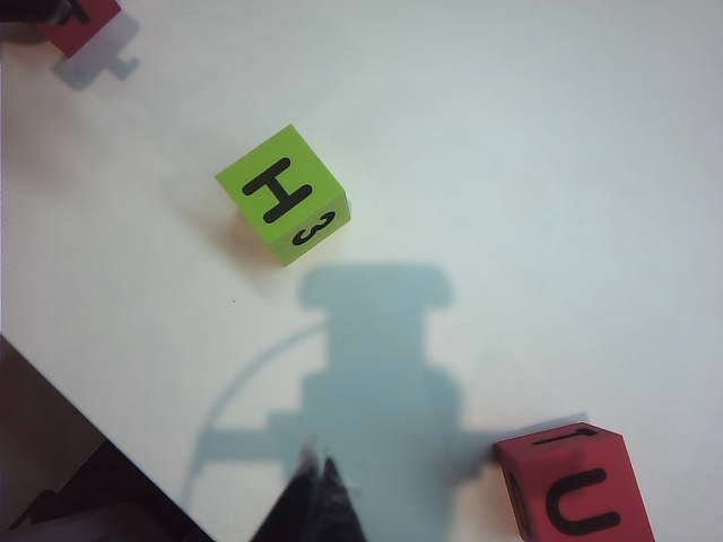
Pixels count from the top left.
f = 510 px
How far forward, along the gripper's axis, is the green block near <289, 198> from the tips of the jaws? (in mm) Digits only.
191
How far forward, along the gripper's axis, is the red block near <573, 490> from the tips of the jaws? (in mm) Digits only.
88
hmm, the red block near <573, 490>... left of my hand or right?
right
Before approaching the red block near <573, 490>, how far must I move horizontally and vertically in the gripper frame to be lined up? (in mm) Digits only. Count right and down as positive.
101, 127
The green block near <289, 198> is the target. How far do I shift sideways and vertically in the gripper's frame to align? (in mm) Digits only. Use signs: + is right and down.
-37, 29
